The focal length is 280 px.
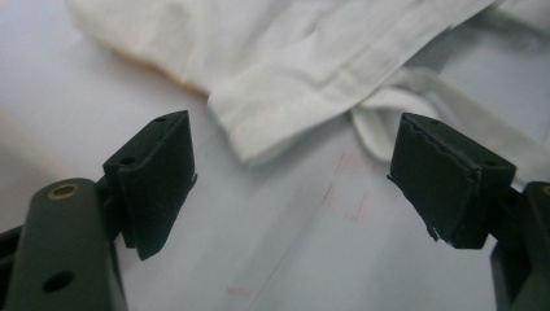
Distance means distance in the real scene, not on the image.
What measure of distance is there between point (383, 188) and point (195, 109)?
152 mm

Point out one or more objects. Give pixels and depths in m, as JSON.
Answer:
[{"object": "strap", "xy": [414, 97], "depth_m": 0.191}]

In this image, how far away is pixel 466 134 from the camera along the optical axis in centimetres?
20.9

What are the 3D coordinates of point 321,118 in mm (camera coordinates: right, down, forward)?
(31, -25, 192)

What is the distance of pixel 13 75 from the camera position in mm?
242

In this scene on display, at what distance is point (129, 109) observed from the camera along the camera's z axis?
0.734 feet

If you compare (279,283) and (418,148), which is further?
(279,283)

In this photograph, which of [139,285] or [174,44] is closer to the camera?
[139,285]

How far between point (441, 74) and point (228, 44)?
0.586 ft

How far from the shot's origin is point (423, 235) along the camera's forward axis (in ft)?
0.564

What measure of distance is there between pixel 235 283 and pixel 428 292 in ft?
0.356

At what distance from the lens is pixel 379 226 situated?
0.175 m

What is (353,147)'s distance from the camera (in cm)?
20.4

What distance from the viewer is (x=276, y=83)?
0.654 ft

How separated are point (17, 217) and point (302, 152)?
0.620 ft

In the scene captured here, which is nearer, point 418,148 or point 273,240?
point 418,148

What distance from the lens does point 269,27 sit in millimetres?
220

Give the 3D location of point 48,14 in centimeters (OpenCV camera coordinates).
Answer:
(-23.1, -14.4, 28.5)
